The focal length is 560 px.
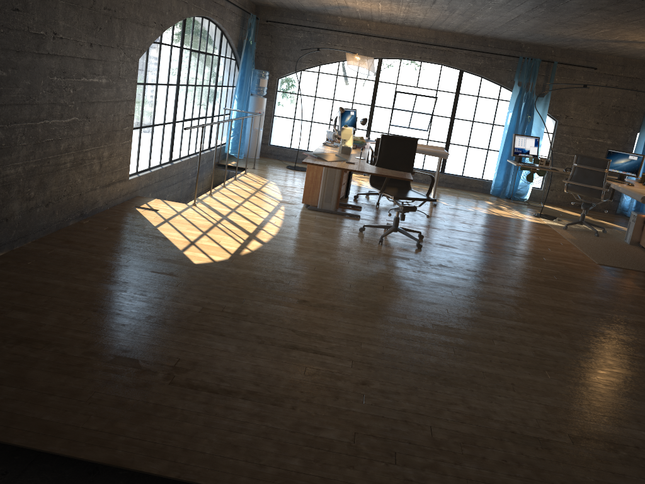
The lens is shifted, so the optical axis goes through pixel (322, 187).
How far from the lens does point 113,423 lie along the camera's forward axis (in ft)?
7.17

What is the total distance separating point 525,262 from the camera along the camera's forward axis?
546 centimetres

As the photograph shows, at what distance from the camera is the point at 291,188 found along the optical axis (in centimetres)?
733

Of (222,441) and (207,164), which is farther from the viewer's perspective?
(207,164)

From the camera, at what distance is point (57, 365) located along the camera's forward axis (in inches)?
99.2

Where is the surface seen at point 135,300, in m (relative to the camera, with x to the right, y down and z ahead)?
(-1.11, 0.67, 3.31)

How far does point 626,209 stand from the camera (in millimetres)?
9174

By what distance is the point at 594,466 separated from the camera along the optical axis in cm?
238

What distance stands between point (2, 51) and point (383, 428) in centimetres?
305

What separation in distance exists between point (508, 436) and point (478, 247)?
11.1 ft

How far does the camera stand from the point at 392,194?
5344 mm

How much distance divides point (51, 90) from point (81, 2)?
73 cm

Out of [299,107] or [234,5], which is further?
[299,107]

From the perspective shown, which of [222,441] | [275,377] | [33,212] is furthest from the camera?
[33,212]

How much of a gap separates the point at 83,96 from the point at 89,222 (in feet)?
3.42

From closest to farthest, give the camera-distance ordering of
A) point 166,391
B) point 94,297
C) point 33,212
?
point 166,391 < point 94,297 < point 33,212

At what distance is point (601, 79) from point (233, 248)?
7.18 metres

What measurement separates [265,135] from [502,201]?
4.11 m

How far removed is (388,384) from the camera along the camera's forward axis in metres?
2.79

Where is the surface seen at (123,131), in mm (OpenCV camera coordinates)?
(-1855, -526, 5172)

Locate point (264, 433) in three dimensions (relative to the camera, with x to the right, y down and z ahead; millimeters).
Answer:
(-237, 999, 2266)

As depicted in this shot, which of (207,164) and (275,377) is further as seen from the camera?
(207,164)

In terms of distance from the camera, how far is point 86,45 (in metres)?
4.30
